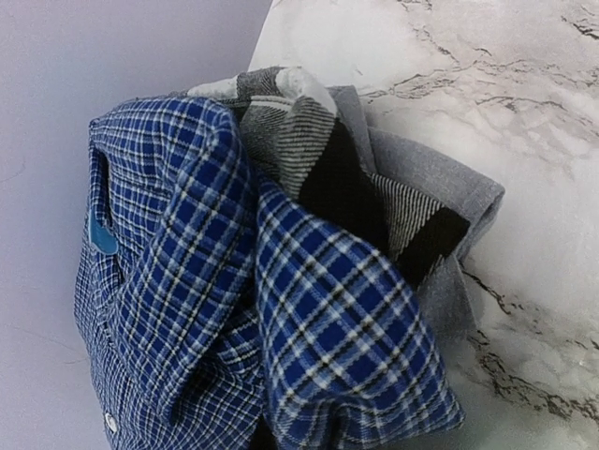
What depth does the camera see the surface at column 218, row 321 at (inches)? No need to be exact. 3 inches
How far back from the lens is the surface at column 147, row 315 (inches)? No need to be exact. 3 inches
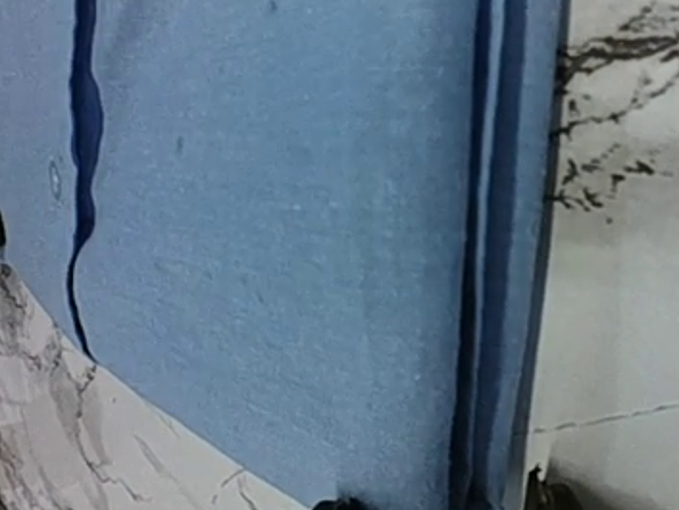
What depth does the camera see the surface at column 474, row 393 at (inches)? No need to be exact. 4 inches
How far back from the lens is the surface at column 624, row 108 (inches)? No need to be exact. 3 inches
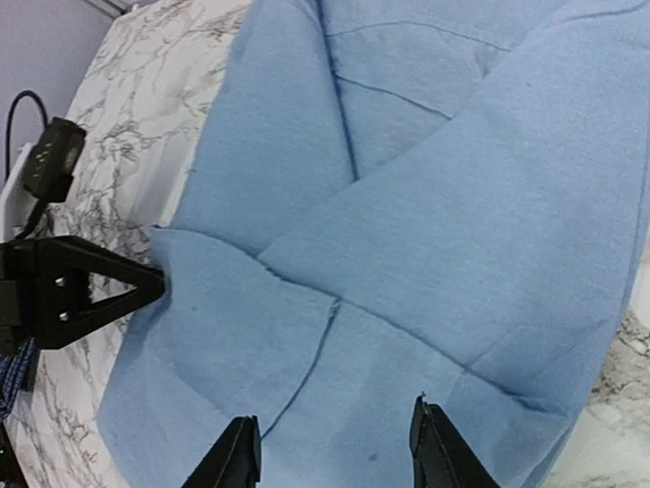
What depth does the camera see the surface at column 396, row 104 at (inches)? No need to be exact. 7 inches
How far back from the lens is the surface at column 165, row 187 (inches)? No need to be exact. 12 inches
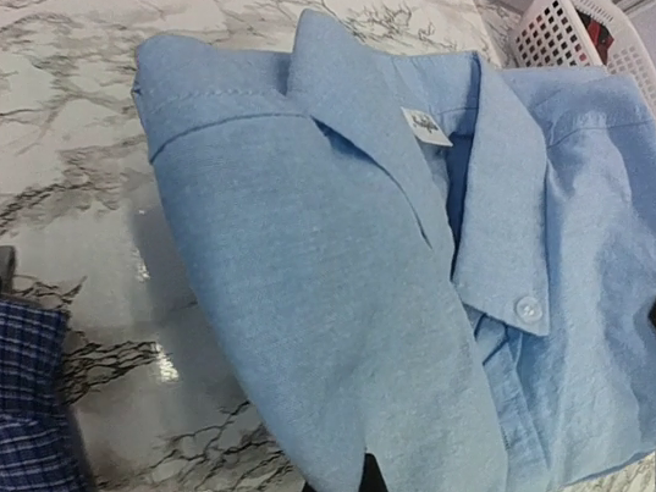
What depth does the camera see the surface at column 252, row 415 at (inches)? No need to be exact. 8 inches
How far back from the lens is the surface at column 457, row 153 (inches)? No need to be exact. 7 inches
